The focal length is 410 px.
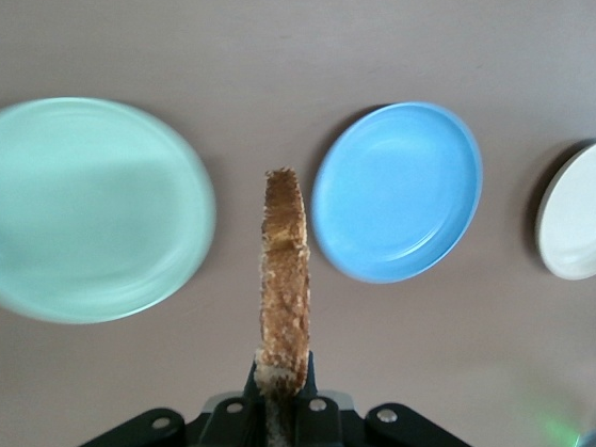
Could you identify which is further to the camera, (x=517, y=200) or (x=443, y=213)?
(x=517, y=200)

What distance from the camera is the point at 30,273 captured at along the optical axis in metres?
0.37

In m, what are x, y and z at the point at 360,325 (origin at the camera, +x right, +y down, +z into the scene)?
(0.079, 0.127, 0.514)

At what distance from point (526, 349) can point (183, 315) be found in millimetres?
519

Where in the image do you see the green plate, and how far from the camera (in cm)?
(79,207), 36.6 cm

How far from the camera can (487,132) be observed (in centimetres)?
47.3

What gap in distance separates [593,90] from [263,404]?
22.66 inches

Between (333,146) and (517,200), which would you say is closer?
(333,146)

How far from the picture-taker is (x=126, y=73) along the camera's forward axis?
1.140 ft

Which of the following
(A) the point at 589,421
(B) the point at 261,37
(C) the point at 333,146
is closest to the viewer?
(B) the point at 261,37

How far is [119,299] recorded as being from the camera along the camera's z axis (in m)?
0.40

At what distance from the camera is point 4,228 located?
0.35 m

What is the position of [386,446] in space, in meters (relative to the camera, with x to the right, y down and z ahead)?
(0.022, 0.056, 0.102)

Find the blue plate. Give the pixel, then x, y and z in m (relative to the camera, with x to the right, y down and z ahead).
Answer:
(399,189), at (0.113, -0.038, 0.455)

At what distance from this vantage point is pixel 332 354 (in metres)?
0.52

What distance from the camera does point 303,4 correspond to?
37.0 cm

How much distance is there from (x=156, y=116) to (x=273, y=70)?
11.4 centimetres

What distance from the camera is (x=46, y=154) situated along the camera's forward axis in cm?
34.3
